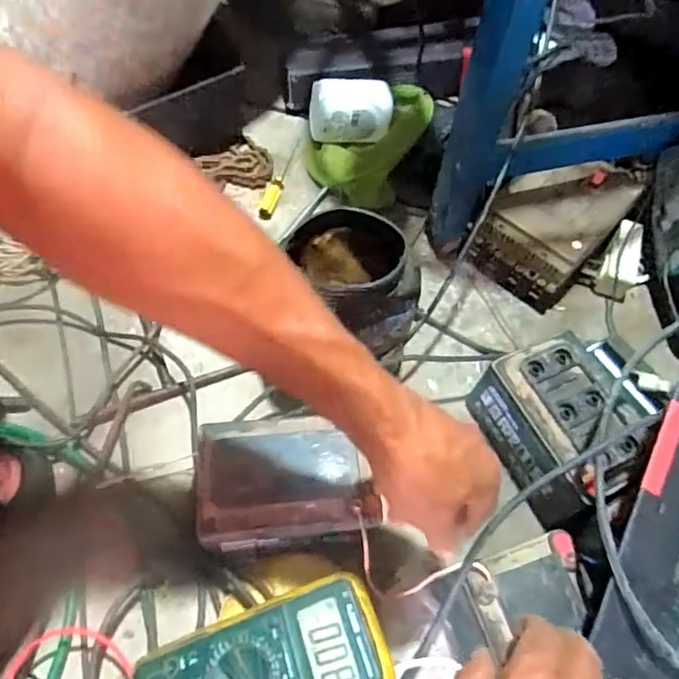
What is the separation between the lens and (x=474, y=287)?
0.713 m

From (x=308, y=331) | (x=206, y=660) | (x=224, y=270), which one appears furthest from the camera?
(x=206, y=660)

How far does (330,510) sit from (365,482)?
0.037 meters

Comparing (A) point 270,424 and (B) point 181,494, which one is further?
(B) point 181,494

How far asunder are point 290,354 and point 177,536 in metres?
0.327

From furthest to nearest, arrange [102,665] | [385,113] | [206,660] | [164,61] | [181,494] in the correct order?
1. [385,113]
2. [164,61]
3. [181,494]
4. [102,665]
5. [206,660]

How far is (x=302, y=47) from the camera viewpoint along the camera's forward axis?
897mm

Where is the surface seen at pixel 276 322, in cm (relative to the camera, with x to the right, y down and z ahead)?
(-3.2, -0.9, 29.3)

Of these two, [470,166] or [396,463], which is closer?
[396,463]

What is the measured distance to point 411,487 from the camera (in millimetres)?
345

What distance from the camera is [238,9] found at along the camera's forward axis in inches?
35.95

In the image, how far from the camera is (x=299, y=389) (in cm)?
32.1

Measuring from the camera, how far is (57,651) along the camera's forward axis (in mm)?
472

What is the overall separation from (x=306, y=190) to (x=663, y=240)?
1.493 ft

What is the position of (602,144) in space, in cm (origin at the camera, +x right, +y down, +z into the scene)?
(29.8, -22.1, 64.5)

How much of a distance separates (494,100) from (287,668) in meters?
0.546

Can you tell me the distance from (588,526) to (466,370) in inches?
8.25

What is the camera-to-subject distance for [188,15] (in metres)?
0.659

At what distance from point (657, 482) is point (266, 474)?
0.304 meters

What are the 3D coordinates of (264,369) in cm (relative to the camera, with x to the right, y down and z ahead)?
(-4.1, 1.7, 31.4)

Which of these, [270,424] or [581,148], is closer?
[270,424]

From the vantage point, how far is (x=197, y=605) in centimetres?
51.1

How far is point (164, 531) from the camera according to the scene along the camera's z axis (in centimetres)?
54.4
